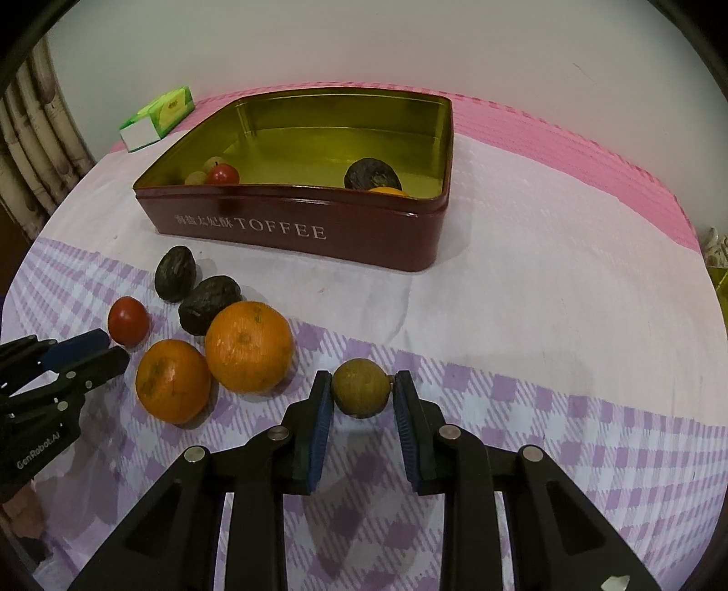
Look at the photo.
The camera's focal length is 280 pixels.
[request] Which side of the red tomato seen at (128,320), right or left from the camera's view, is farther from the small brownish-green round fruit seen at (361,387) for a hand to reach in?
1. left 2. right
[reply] 1. left
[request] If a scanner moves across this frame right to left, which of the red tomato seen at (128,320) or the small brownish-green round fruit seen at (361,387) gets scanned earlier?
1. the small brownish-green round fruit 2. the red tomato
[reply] 1. the small brownish-green round fruit
